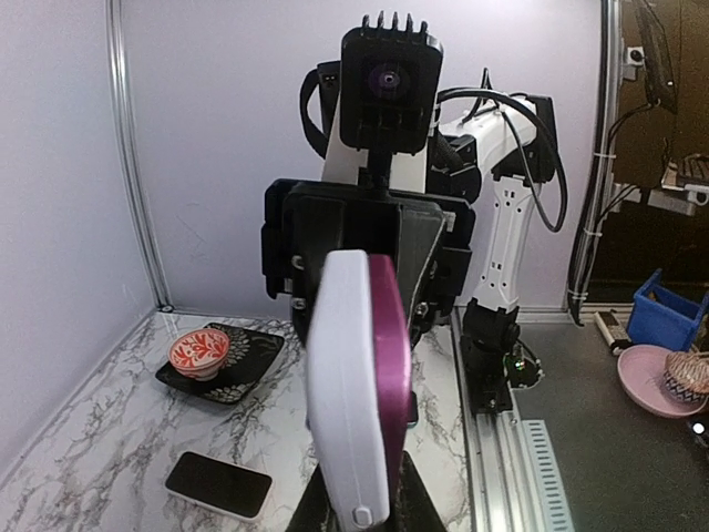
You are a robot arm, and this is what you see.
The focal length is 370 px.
Operator: What's the z-distance of pixel (x=490, y=498) from the camera? Answer in a sentence.
Robot: From the lens, pixel (x=490, y=498) is about 39.9 cm away.
Operator: So how far away from us is pixel (x=674, y=144) in this picture? Answer in a sentence.
Robot: The picture puts pixel (x=674, y=144) at a depth of 55.2 cm.
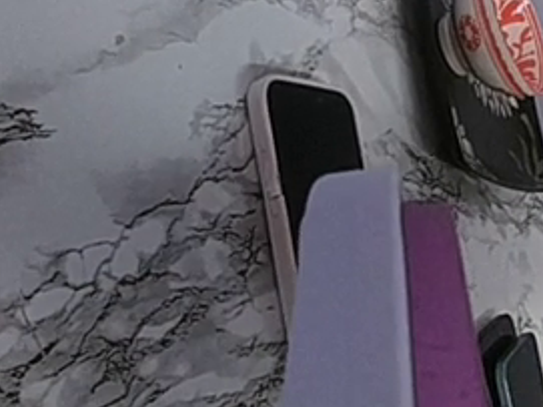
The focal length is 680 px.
Operator: What's the z-distance of pixel (x=215, y=93) from the camera? Answer in a sentence.
Robot: From the lens, pixel (x=215, y=93) is about 30.9 cm away.
Operator: So how far away from us is pixel (x=259, y=143) in this picture? Answer in a sentence.
Robot: The picture puts pixel (x=259, y=143) at a depth of 31.8 cm.
